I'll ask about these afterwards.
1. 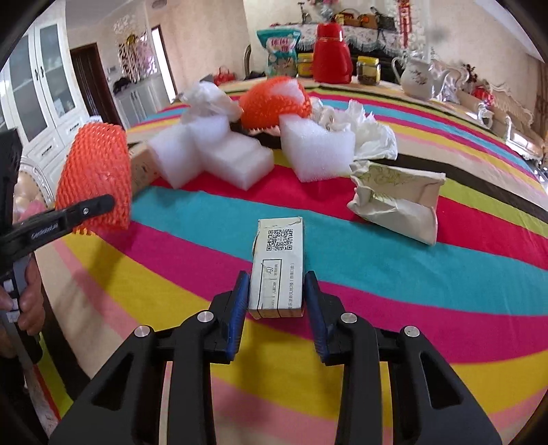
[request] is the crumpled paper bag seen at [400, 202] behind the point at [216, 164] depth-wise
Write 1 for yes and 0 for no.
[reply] 0
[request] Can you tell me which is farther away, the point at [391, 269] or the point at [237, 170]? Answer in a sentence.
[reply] Of the point at [391, 269] and the point at [237, 170], the camera is farther from the point at [237, 170].
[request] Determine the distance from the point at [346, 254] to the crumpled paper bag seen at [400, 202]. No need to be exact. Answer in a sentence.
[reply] The 3D distance between the point at [346, 254] and the crumpled paper bag seen at [400, 202] comes to 64 millimeters.
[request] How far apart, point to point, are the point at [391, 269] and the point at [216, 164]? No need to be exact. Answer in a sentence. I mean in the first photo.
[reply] The straight-line distance between the point at [391, 269] and the point at [216, 164] is 208 millimeters.
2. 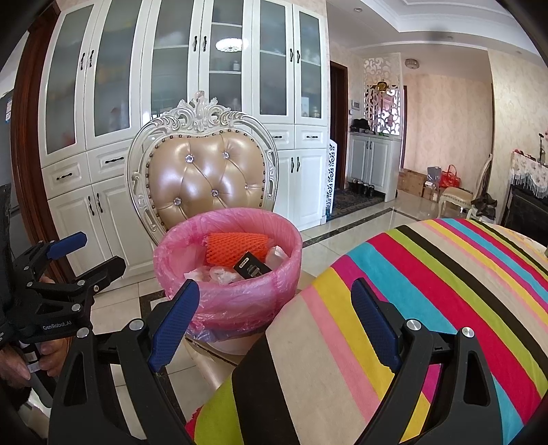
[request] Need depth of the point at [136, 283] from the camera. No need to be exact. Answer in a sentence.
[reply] In this image, the depth of the point at [136, 283] is roughly 1302 millimeters.
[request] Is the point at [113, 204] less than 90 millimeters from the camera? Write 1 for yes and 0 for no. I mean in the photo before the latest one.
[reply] 0
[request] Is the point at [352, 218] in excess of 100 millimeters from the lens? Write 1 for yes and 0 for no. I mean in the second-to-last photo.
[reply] 1
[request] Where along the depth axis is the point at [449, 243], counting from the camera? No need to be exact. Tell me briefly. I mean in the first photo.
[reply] The depth of the point at [449, 243] is 145 millimeters.
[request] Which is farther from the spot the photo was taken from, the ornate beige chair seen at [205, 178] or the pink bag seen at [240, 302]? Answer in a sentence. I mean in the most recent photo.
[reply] For the ornate beige chair seen at [205, 178] versus the pink bag seen at [240, 302], the deeper object is the ornate beige chair.
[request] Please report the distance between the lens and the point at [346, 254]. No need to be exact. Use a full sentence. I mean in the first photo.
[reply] The distance from the camera to the point at [346, 254] comes out to 156 millimeters.
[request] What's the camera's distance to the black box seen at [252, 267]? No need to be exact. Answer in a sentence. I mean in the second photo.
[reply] The distance between the lens and the black box seen at [252, 267] is 333 millimeters.
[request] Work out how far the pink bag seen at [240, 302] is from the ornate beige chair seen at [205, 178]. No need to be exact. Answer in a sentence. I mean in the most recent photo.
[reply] As the crow flies, the pink bag seen at [240, 302] to the ornate beige chair seen at [205, 178] is 469 millimeters.
